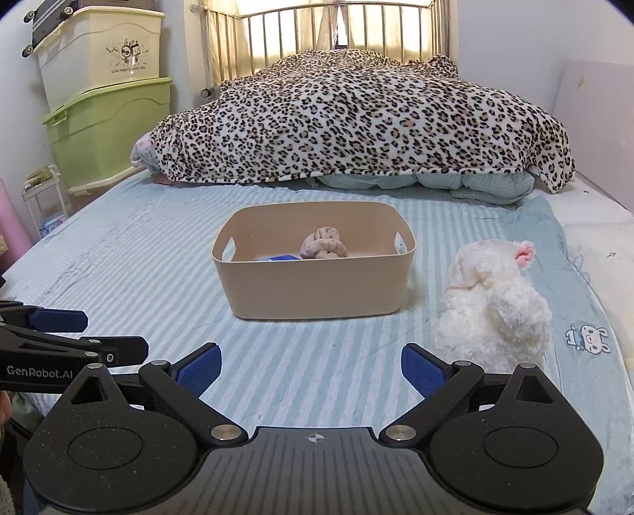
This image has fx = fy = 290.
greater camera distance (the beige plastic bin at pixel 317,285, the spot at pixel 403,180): The spot at pixel 403,180
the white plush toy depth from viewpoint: 29.4 centimetres
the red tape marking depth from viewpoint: No red tape marking in view
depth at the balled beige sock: 50.1 centimetres
